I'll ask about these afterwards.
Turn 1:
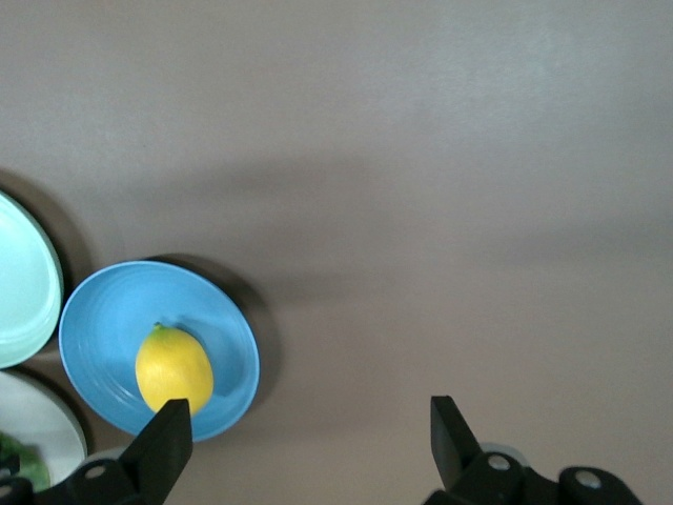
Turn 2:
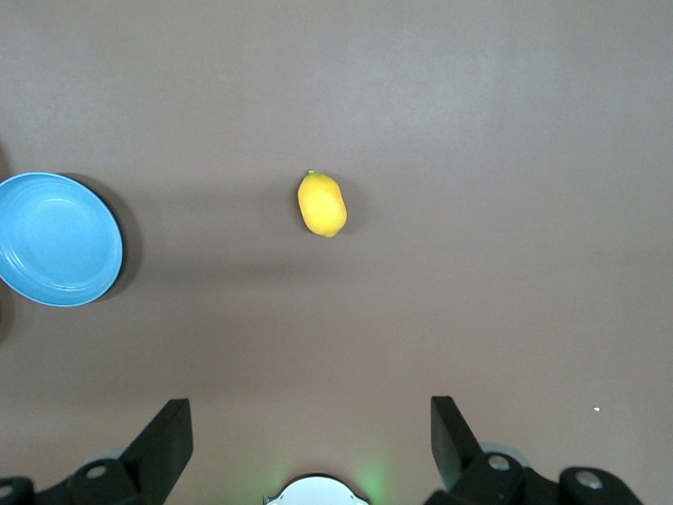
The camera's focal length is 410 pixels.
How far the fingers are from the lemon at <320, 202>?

approximately 38.9 centimetres

